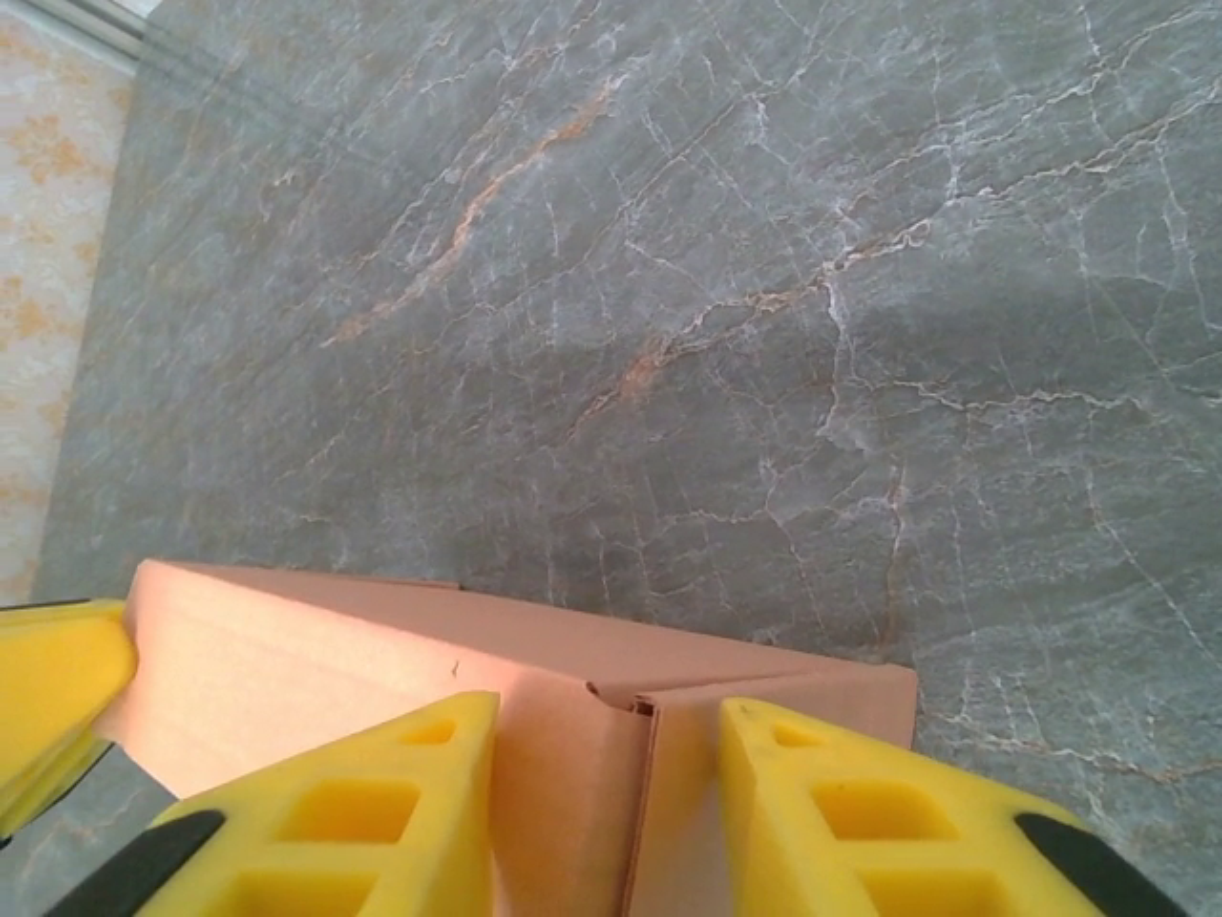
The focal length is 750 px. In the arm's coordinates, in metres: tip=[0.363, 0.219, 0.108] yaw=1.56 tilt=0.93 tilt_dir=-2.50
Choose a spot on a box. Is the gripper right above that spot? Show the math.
Box: pixel (287, 650)
Where the gripper would land: (621, 733)
Gap right in the picture ≈ -0.069 m
Gap up in the picture ≈ 0.009 m
Picture right, in the arm's axes = (cos(yaw), sin(yaw)) = (cos(1.56), sin(1.56)) = (0.011, 1.000)
Picture up, in the arm's axes = (-sin(yaw), cos(yaw)) = (-1.000, 0.011)
Move = gap right * picture right + gap up * picture up = -0.069 * (0.011, 1.000) + 0.009 * (-1.000, 0.011) = (-0.010, -0.069) m
Goal = tip + move = (0.363, 0.219) + (-0.010, -0.069) = (0.353, 0.150) m
Length of the move = sqrt((-0.010)^2 + (-0.069)^2) = 0.070 m
Lined up (within 0.02 m)? 0.070 >= 0.02, so no
